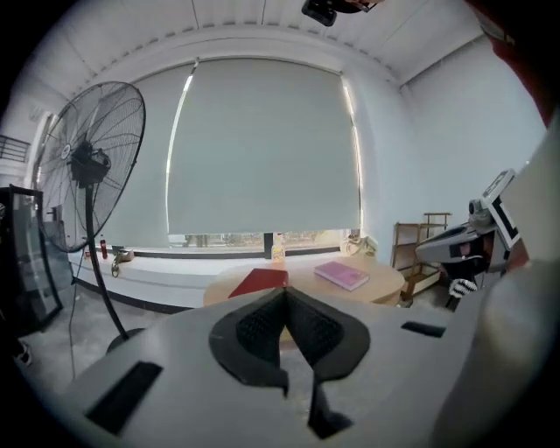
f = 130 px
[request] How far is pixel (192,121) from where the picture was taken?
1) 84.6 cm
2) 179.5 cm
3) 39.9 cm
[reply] 1
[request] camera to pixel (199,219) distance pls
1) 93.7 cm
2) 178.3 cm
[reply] 1
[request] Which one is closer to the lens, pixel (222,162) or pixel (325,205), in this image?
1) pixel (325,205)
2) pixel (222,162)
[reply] 2
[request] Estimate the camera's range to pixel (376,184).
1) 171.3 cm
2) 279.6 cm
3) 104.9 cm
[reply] 3
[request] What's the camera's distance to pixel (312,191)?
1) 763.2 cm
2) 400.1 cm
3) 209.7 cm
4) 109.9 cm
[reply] 4
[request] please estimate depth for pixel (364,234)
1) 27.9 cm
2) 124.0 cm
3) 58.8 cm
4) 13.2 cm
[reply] 2
